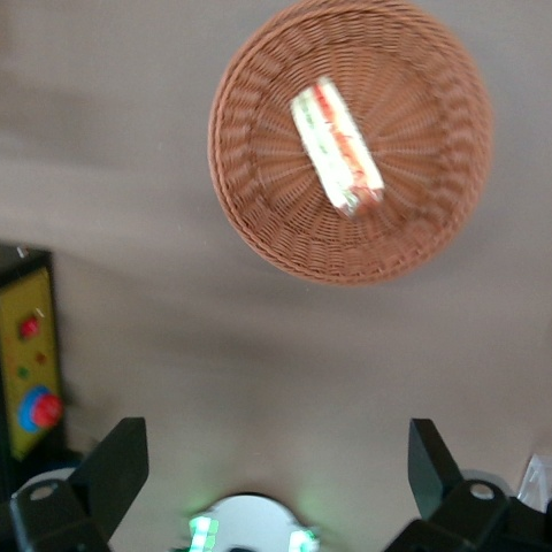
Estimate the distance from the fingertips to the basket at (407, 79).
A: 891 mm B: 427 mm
B

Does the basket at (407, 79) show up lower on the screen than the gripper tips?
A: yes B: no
B

